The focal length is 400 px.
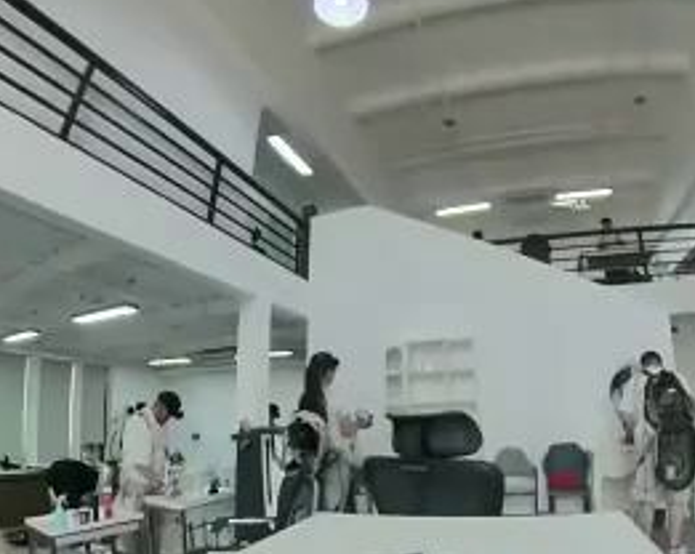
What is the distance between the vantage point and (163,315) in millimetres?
5460

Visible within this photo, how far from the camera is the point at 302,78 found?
18.836 ft

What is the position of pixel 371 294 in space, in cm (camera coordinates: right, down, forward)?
(27.0, 19.3, 460.4)

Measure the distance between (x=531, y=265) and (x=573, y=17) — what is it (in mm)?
3779

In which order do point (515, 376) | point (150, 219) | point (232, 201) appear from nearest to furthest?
1. point (150, 219)
2. point (515, 376)
3. point (232, 201)

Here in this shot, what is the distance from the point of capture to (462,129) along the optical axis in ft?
22.45

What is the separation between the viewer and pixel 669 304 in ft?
14.24

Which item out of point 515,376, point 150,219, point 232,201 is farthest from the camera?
point 232,201

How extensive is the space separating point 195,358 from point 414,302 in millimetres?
4686

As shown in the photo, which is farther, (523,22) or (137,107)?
(523,22)

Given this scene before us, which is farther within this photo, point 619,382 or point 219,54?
point 219,54

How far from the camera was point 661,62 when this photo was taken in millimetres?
4788

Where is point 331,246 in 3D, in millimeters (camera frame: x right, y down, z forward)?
(-203, -388, 5127)

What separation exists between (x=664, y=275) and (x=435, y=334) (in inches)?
154.70

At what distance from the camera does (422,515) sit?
1.09 m

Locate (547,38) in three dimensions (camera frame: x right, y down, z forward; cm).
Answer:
(270.8, -358.1, 508.9)

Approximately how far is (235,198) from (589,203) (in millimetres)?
7007

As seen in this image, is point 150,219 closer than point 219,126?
Yes

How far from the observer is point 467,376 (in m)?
3.80

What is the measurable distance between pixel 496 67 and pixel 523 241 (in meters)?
2.72

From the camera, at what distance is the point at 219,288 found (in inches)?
155.76

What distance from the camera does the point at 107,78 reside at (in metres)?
3.04

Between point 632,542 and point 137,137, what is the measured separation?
389.2 cm
